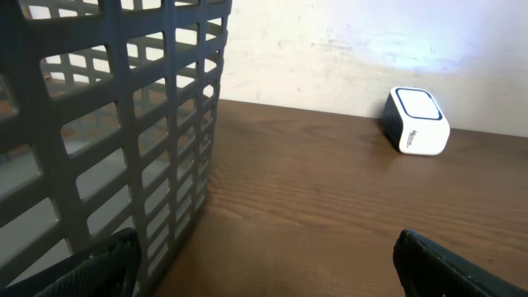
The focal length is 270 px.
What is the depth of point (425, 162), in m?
0.476
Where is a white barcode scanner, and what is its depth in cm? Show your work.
Position in the image: (415, 122)
Opposite edges: (382, 118), (448, 123)
Apparent size = sqrt((448 - 382)^2 + (123 - 118)^2) = 66 px
Real size: about 11.6 cm
Depth = focal length * real size / apparent size = 270 * 11.6 / 66 = 47.5 cm
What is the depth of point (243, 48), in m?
0.565
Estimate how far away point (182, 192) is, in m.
0.235
